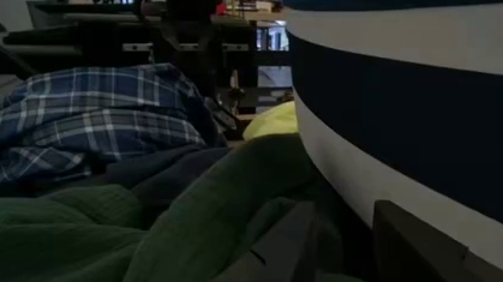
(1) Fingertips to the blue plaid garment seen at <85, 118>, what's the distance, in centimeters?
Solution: 36 cm
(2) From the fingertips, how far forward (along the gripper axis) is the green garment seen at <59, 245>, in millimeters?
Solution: 101 mm
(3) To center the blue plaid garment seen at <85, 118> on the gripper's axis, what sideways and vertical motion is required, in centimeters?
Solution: left 23 cm, down 5 cm
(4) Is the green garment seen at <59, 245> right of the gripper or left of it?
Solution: left
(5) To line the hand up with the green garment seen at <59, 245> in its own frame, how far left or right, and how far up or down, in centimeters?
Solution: left 16 cm, down 8 cm
